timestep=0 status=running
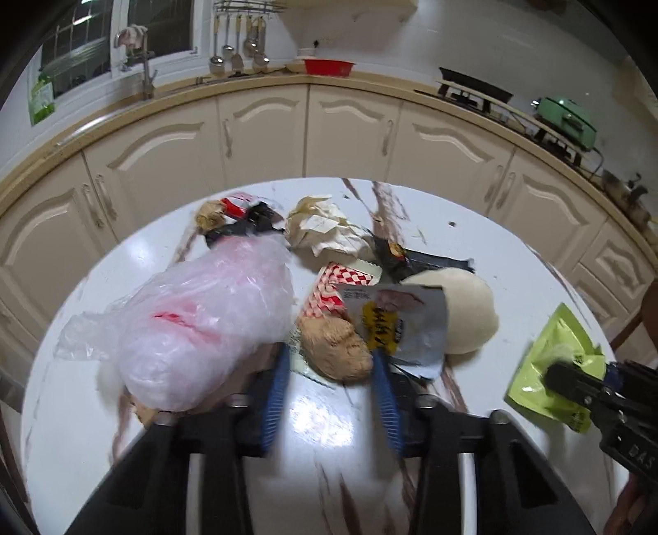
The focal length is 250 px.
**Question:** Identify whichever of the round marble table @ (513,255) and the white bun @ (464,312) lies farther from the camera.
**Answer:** the round marble table

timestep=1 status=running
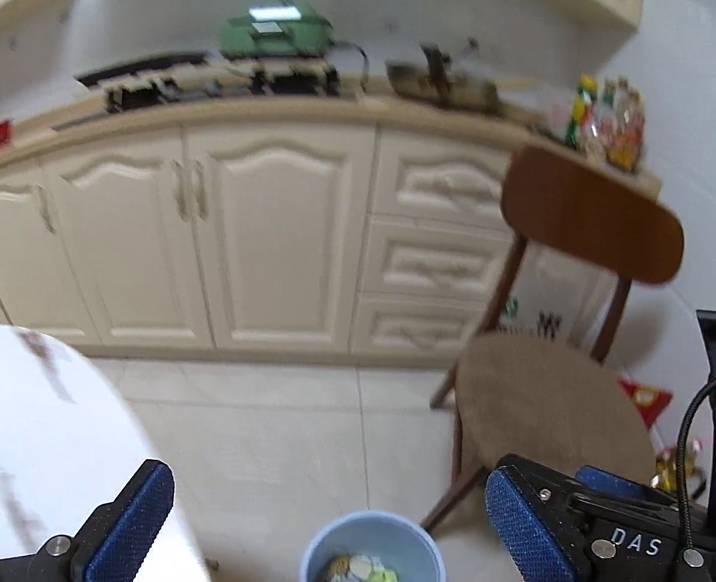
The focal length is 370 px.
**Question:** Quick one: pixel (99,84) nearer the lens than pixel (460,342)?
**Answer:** yes

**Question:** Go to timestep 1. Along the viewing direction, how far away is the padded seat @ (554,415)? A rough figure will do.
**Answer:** approximately 627 mm

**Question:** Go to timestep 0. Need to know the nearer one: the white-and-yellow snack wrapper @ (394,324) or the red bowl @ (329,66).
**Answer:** the white-and-yellow snack wrapper

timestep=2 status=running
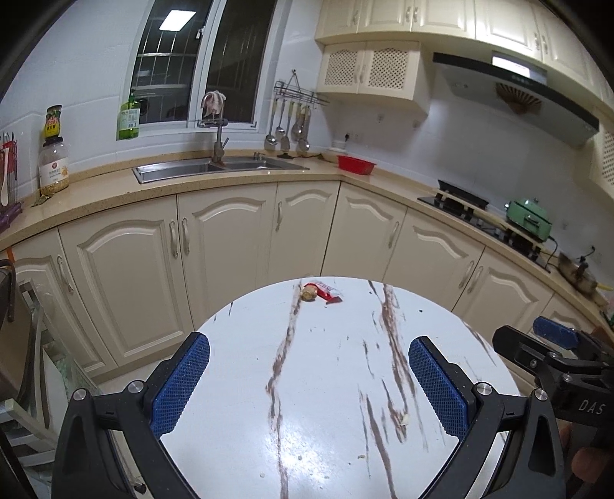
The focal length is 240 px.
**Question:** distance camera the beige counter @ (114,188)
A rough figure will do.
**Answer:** approximately 631 mm

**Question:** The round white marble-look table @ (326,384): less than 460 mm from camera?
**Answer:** yes

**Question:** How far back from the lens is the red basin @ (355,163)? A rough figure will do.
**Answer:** approximately 1393 mm

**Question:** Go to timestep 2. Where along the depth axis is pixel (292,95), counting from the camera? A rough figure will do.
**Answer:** approximately 1411 mm

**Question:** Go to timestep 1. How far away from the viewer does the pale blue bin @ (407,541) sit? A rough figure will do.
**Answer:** approximately 657 mm

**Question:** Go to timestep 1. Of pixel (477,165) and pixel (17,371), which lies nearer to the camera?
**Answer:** pixel (17,371)

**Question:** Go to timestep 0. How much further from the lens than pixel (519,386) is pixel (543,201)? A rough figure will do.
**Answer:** approximately 497 mm

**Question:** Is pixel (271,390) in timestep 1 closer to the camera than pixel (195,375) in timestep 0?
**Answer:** no

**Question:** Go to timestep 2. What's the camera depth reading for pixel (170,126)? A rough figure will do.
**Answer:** approximately 1062 mm

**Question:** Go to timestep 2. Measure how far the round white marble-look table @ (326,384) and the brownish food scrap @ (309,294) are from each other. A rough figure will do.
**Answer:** approximately 184 mm

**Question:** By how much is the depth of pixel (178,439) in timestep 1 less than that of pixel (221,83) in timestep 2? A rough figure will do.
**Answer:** 208 mm

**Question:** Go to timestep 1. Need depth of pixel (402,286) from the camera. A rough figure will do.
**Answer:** approximately 1060 mm

